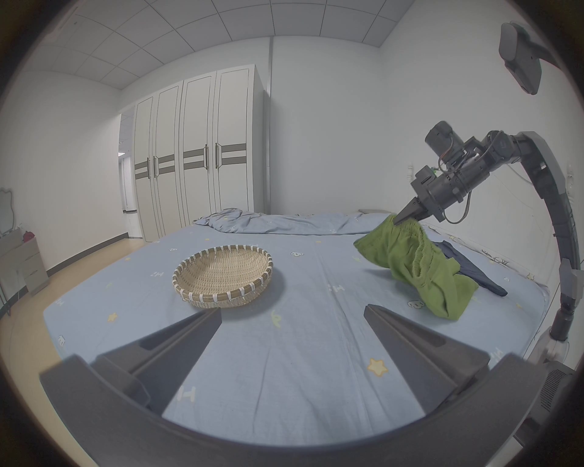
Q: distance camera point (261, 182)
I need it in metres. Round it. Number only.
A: 1.7
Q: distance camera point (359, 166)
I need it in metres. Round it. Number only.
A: 1.8
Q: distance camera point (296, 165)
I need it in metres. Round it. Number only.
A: 1.8
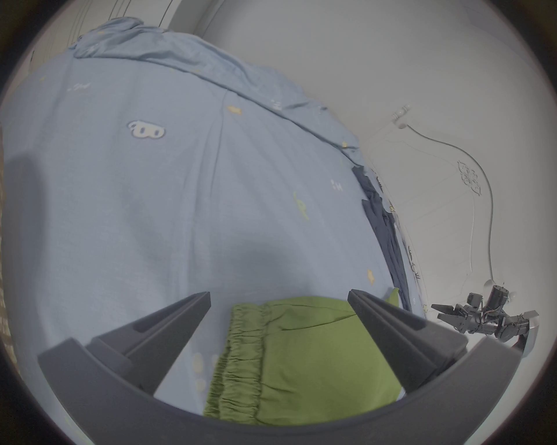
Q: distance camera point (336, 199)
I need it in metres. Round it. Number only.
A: 0.3
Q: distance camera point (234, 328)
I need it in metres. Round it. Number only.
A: 0.1
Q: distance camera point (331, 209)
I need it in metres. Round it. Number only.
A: 0.3
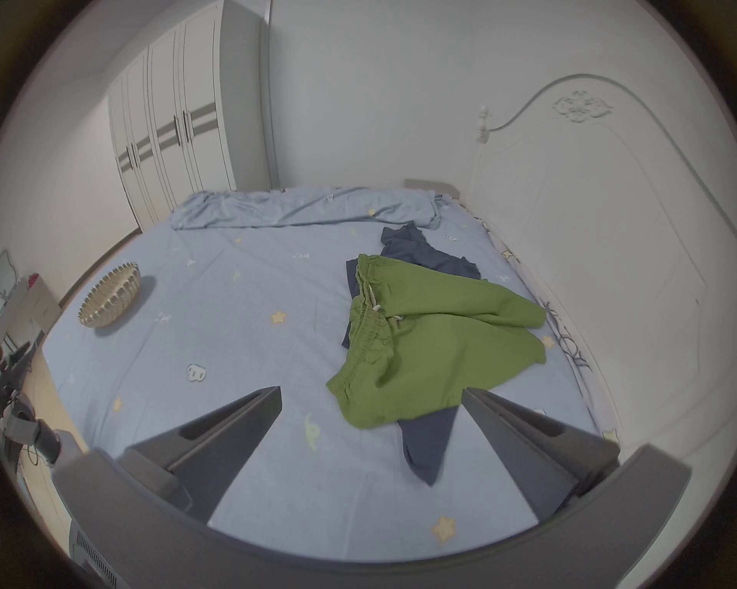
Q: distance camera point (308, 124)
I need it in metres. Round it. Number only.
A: 1.2
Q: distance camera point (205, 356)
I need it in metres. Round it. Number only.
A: 0.3
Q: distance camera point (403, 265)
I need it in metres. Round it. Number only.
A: 0.5
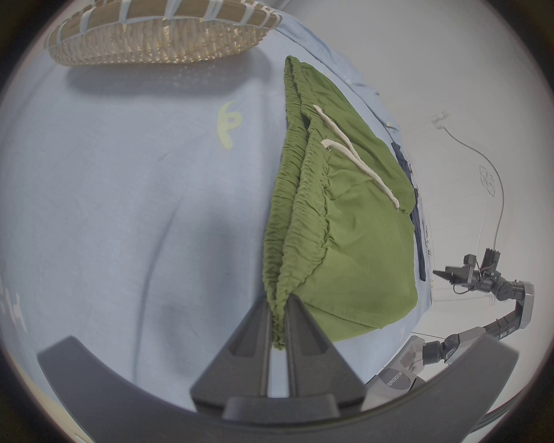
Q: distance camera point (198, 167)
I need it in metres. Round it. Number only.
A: 0.1
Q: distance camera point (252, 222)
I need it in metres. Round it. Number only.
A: 0.1
